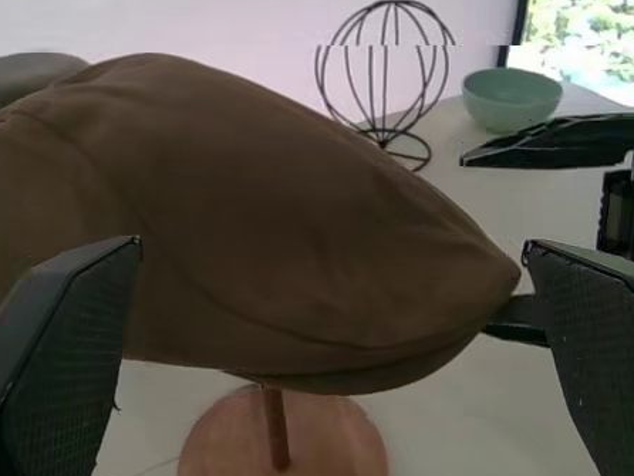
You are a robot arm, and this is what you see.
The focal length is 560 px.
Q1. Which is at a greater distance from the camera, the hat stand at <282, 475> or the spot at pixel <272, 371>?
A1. hat stand at <282, 475>

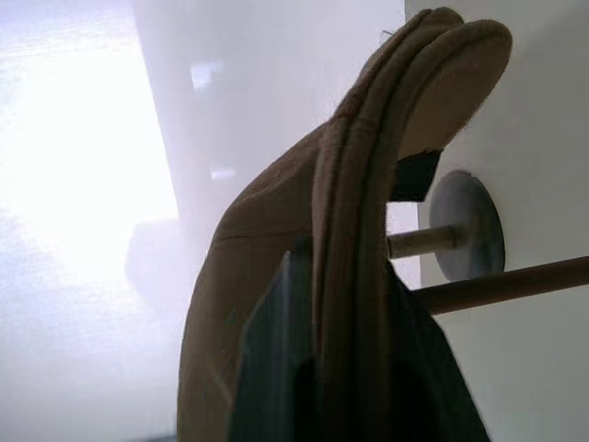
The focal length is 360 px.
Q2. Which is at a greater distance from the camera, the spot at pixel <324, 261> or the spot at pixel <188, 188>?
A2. spot at pixel <188, 188>

